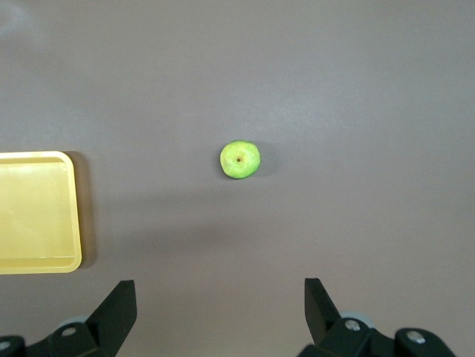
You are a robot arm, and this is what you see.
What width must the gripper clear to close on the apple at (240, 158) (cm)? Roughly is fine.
To grasp the apple at (240, 158), the gripper must open about 8 centimeters.
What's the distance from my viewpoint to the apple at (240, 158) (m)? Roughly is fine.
In camera coordinates, the apple at (240, 158) has a depth of 0.55 meters.
